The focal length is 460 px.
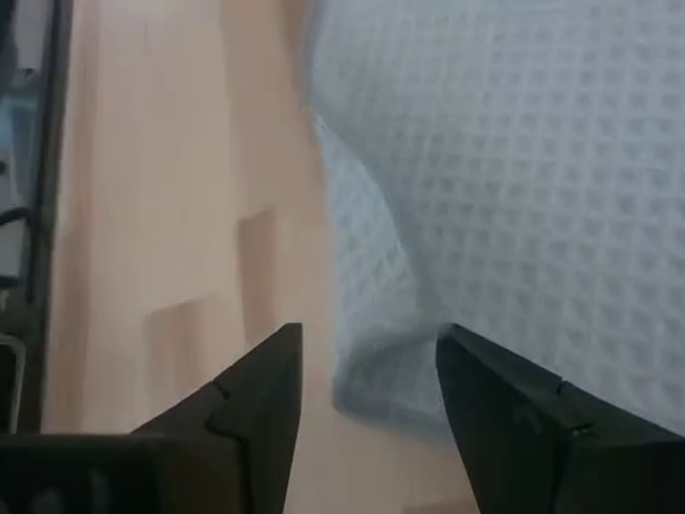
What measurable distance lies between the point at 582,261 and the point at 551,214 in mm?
16

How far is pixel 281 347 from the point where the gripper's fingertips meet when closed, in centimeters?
2.8

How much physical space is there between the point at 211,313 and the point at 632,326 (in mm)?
128

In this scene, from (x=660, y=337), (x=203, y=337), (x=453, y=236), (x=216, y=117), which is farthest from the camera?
(x=216, y=117)

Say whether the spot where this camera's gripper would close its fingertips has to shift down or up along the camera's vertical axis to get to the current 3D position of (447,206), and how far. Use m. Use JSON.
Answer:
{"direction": "up", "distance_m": 0.035}

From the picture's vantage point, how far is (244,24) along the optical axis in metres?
0.203

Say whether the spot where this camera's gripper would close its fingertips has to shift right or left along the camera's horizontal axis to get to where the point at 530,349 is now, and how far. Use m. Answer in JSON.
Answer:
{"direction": "right", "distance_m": 0.043}

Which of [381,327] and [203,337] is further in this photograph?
[203,337]

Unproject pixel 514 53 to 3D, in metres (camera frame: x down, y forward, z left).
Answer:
(-0.066, 0.151, -0.055)

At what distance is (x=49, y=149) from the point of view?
0.757 feet

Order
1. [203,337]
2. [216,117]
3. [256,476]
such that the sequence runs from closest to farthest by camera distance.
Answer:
[256,476] → [203,337] → [216,117]

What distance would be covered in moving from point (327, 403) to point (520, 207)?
0.081m

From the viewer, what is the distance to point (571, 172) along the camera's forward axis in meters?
0.134

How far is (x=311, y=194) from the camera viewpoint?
0.164 metres

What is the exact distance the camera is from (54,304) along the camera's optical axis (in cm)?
19.7

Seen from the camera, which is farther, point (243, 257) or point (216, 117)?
point (216, 117)

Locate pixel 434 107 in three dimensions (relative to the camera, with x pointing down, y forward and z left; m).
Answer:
(-0.050, 0.156, -0.031)

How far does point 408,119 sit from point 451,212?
0.038 m

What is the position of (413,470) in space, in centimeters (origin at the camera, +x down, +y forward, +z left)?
(5.8, 12.6, -1.9)

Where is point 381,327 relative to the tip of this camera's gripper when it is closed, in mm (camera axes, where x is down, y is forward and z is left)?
(1, 23, -4)

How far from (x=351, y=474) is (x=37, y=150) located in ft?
0.733

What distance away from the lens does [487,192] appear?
0.463ft

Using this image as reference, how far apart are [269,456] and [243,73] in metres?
0.166

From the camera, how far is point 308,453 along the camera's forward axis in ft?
0.451

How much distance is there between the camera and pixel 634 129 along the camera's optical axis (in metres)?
0.131

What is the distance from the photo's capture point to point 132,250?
189 millimetres
